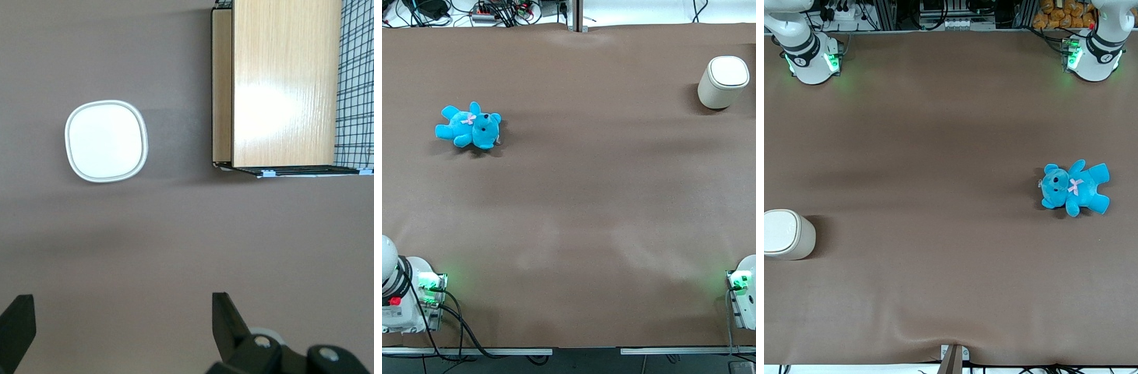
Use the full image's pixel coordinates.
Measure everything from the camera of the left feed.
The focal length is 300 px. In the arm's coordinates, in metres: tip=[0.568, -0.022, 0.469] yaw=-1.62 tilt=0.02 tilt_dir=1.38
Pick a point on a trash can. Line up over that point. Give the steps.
Trash can: pixel (107, 142)
Going straight down, the gripper lands at: (147, 184)
Offset right in the image ≈ -0.059 m
Offset up in the image ≈ 0.086 m
Image right, in the arm's axes = (cos(yaw), sin(yaw)) = (cos(-1.62), sin(-1.62)) = (-0.049, -0.999)
Image up, in the arm's axes = (-sin(yaw), cos(yaw)) = (0.999, -0.049)
Move = offset right × image right + offset up × image up = -0.059 × (-0.049, -0.999) + 0.086 × (0.999, -0.049) = (0.089, 0.055) m
Target = tip + move = (0.568, -0.022) + (0.089, 0.055) = (0.657, 0.033) m
Length of the move = √(0.089² + 0.055²) = 0.105 m
Lined up already (within 0.02 m)? 0.105 ≥ 0.02, so no
